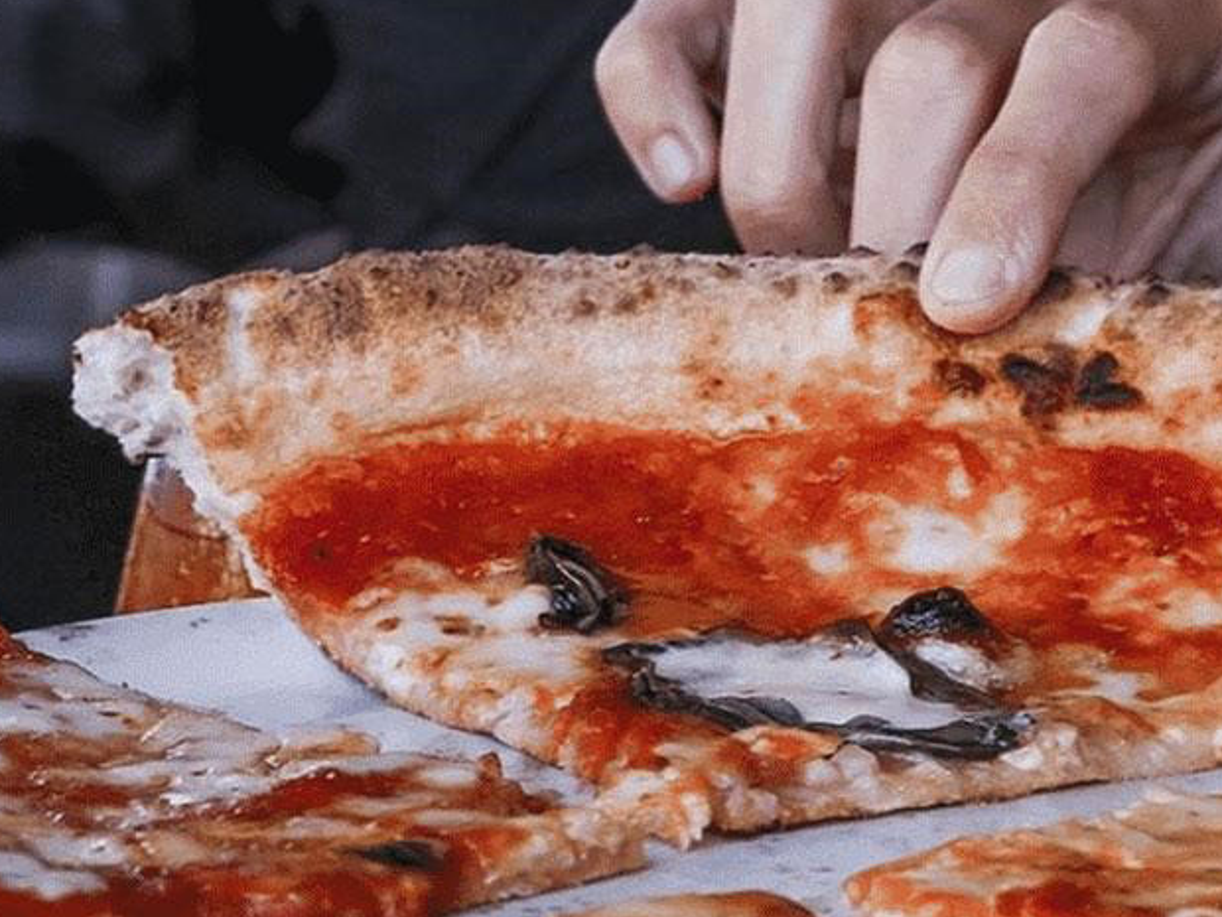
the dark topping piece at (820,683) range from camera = 57 cm.
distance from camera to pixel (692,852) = 52 cm.
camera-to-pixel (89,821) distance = 51 cm.
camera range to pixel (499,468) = 64 cm.
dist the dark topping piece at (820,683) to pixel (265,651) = 7 cm.
